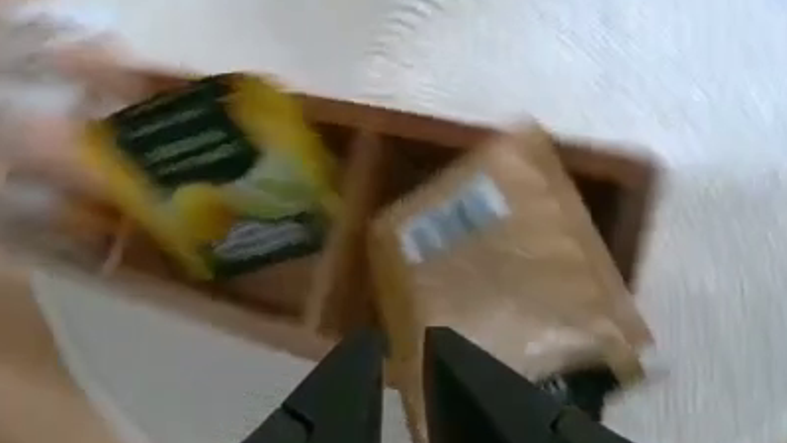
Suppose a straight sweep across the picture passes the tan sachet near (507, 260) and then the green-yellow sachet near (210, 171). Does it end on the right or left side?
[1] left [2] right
[1] left
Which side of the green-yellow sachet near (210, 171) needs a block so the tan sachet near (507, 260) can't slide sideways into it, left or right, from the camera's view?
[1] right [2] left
[1] right
